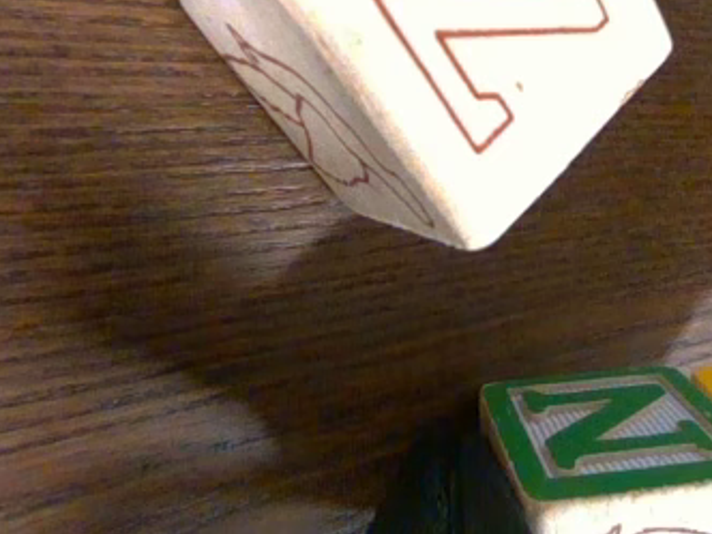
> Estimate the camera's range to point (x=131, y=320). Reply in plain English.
79 mm or so.
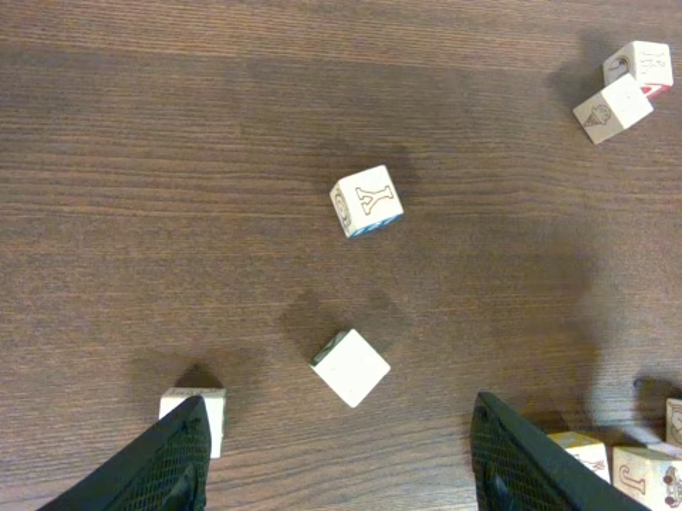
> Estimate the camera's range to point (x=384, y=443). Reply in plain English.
274 mm or so.
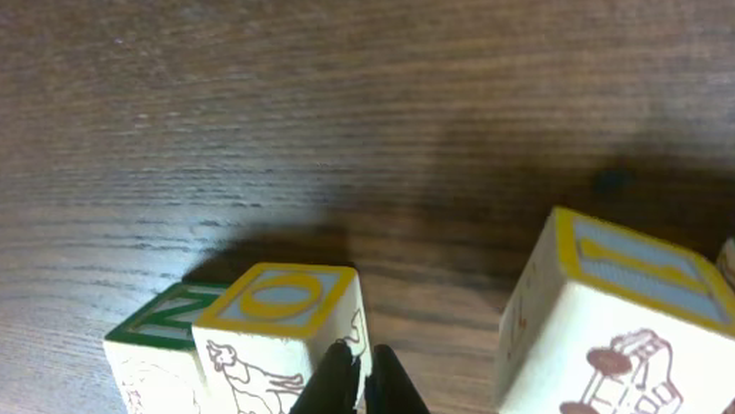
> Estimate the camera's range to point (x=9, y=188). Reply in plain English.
148 mm or so.
